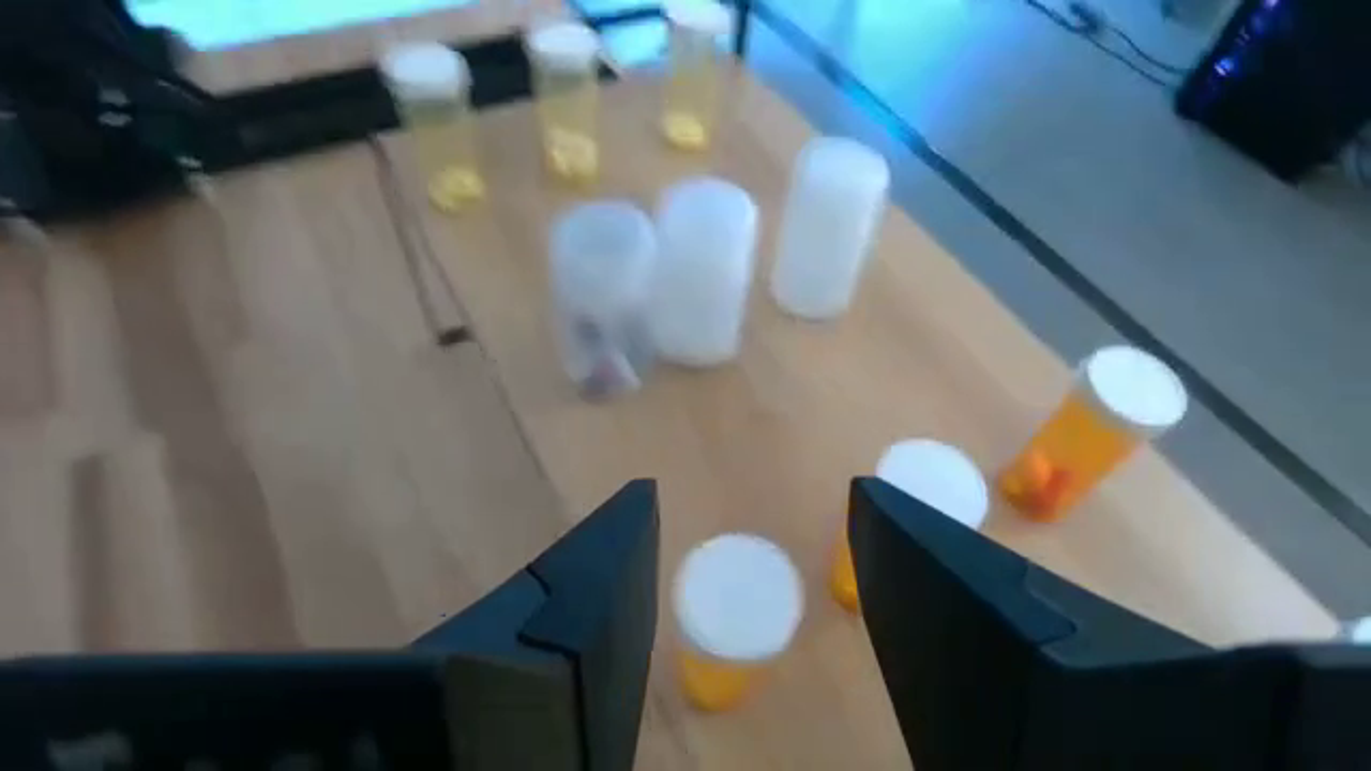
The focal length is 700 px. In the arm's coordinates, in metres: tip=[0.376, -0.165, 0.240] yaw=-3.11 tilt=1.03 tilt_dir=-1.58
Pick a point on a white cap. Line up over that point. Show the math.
White cap: at (926, 467)
Where the gripper would land: (739, 593)
Gap right in the picture: about 0.046 m
Gap up in the picture: about 0.034 m
Picture right, in the arm's axes = (cos(yaw), sin(yaw)) = (cos(-3.11), sin(-3.11)) = (-1.000, -0.032)
Picture up, in the arm's axes = (-sin(yaw), cos(yaw)) = (0.032, -1.000)
Move = gap right * picture right + gap up * picture up = 0.046 * (-1.000, -0.032) + 0.034 * (0.032, -1.000) = (-0.045, -0.035) m
New position = tip + move = (0.376, -0.165) + (-0.045, -0.035) = (0.331, -0.200) m
Length of the move = sqrt((-0.045)^2 + (-0.035)^2) = 0.057 m
Lined up already (within 0.02 m)? 0.057 >= 0.02, so no
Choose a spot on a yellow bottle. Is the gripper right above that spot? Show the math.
Yellow bottle: at (564, 41)
Where the gripper would land: (739, 593)
Gap right in the picture: about -0.061 m
Gap up in the picture: about 0.217 m
Picture right, in the arm's axes = (cos(yaw), sin(yaw)) = (cos(-3.11), sin(-3.11)) = (-1.000, -0.032)
Picture up, in the arm's axes = (-sin(yaw), cos(yaw)) = (0.032, -1.000)
Move = gap right * picture right + gap up * picture up = -0.061 * (-1.000, -0.032) + 0.217 * (0.032, -1.000) = (0.068, -0.215) m
New position = tip + move = (0.376, -0.165) + (0.068, -0.215) = (0.444, -0.380) m
Length of the move = sqrt(0.068^2 + (-0.215)^2) = 0.225 m
Lined up (within 0.02 m)? 0.225 >= 0.02, so no
